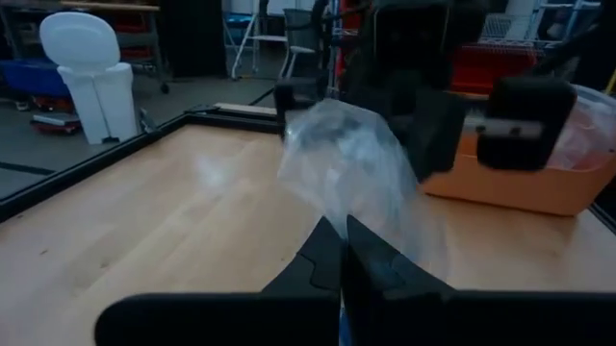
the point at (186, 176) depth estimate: 0.471 m.
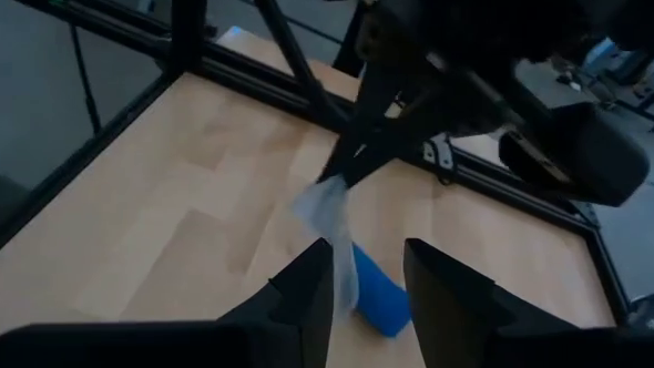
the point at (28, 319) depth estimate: 0.288 m.
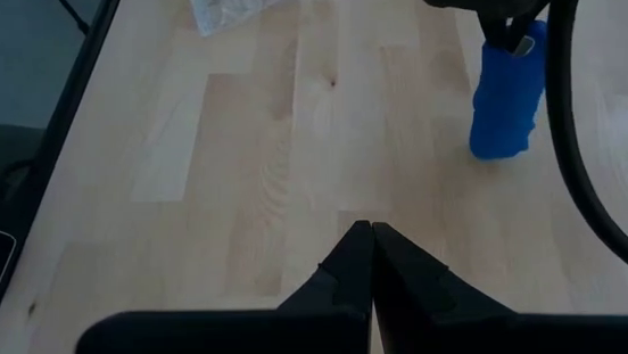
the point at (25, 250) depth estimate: 0.299 m.
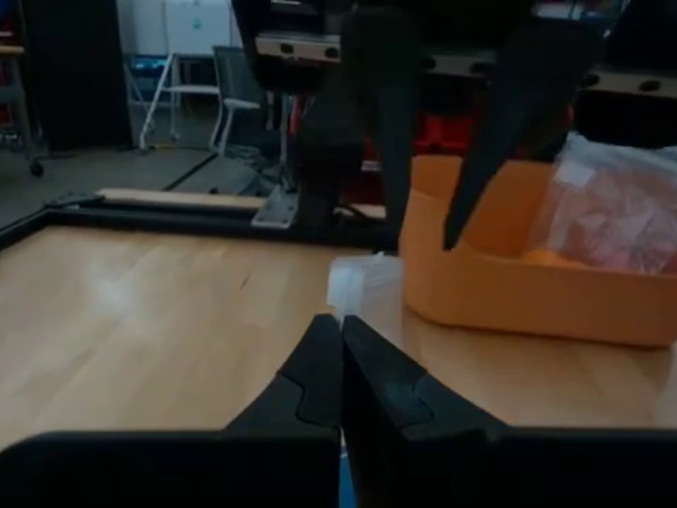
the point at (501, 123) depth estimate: 0.161 m.
